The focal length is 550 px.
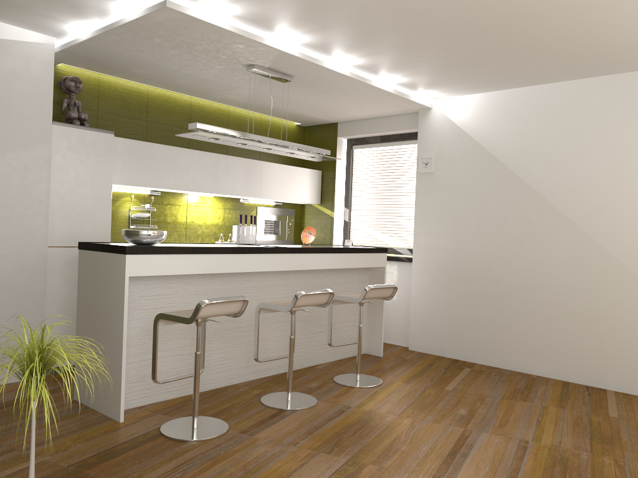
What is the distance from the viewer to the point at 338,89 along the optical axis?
17.6ft

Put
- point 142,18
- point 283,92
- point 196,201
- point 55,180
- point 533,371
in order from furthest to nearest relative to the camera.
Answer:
point 196,201, point 283,92, point 533,371, point 55,180, point 142,18

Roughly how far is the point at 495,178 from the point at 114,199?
3.76 meters

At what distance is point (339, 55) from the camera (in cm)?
460

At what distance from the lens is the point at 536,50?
4.29m

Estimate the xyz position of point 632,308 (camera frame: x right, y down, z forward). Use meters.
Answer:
(2.67, 0.59, 4.70)

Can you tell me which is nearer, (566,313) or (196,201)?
(566,313)

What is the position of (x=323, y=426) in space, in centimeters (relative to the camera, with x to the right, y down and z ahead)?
(3, 123, 363)

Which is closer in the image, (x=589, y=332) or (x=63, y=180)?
(x=63, y=180)

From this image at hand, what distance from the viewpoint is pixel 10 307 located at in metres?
4.28

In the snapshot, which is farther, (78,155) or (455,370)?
(455,370)

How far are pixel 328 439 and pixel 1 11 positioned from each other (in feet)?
12.2

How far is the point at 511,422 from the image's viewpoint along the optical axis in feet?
12.7

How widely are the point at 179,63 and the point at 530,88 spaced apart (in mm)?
3269

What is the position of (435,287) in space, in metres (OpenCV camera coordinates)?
(1.25, 0.53, 5.94)

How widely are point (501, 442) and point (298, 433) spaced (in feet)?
4.18

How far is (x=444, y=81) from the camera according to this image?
5270 millimetres

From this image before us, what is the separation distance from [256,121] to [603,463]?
200 inches

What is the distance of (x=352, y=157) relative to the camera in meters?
7.09

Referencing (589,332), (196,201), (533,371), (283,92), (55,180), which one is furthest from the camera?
(196,201)

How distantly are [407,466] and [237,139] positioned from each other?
271 centimetres

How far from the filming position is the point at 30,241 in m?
4.37

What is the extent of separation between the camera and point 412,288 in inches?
241
